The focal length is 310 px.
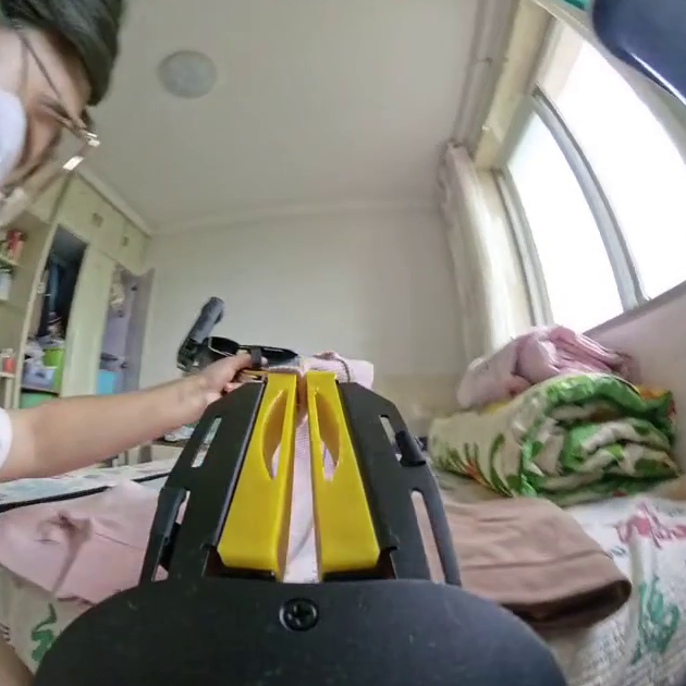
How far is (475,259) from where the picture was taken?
2.442 meters

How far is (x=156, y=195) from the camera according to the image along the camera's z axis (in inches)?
126.81

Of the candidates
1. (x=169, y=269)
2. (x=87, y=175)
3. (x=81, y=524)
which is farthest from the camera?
(x=169, y=269)

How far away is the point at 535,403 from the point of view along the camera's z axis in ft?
2.628

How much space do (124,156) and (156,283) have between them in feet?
5.566

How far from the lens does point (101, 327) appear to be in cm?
292.2

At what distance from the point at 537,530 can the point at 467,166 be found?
3.147 metres

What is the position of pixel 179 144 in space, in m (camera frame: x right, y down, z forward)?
(-1.643, -2.178, 2.613)

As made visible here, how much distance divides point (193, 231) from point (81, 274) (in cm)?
165.5

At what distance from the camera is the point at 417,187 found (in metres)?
3.502

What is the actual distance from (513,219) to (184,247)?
12.783 feet

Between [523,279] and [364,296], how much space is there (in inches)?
64.86

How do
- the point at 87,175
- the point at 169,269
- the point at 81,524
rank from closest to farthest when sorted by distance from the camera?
the point at 81,524, the point at 87,175, the point at 169,269

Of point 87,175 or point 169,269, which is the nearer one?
point 87,175

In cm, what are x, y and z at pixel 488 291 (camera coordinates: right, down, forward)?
(112.1, -41.1, 224.5)

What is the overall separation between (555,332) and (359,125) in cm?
272.6

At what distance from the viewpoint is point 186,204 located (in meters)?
3.488

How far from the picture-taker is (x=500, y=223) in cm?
261.2

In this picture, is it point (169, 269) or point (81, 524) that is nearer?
point (81, 524)

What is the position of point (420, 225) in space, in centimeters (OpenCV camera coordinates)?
(96.7, -142.9, 360.9)

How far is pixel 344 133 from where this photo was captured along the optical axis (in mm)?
2774

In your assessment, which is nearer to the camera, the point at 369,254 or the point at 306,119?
the point at 306,119

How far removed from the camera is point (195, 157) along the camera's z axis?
2.827m
